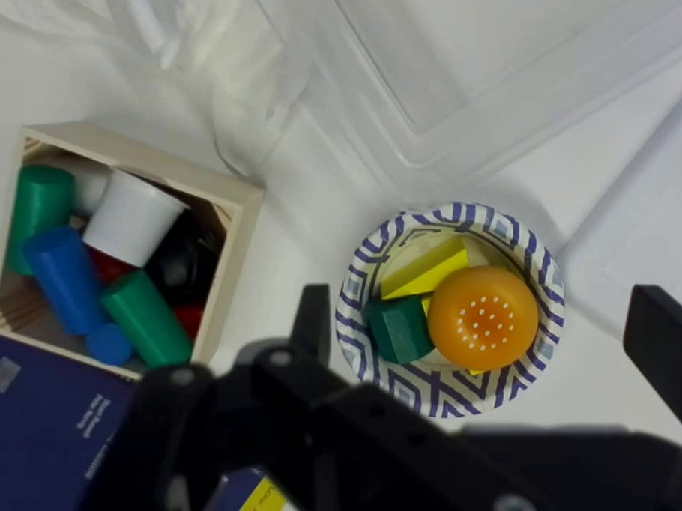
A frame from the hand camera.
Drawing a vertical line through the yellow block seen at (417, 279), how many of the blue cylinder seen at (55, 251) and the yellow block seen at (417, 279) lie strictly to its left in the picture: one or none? One
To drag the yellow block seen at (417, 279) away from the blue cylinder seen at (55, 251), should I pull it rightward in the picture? Yes
